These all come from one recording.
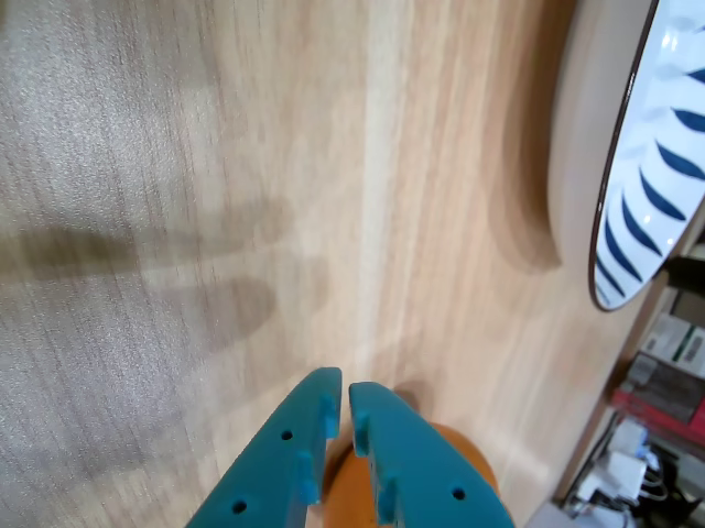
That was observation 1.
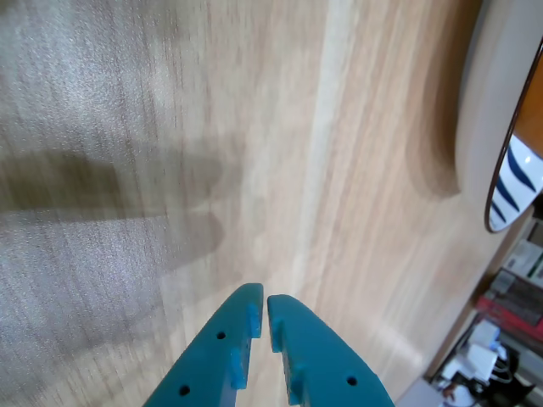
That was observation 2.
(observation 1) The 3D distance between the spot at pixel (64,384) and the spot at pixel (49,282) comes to 3.1 cm.
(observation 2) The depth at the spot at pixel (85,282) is 11.1 cm.
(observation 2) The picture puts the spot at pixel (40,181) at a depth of 8.9 cm.
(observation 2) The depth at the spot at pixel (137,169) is 10.3 cm.
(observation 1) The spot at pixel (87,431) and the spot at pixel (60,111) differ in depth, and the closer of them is the spot at pixel (60,111).
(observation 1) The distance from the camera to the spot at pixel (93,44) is 8.5 cm.
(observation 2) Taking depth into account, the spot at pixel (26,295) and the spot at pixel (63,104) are 6.5 cm apart.
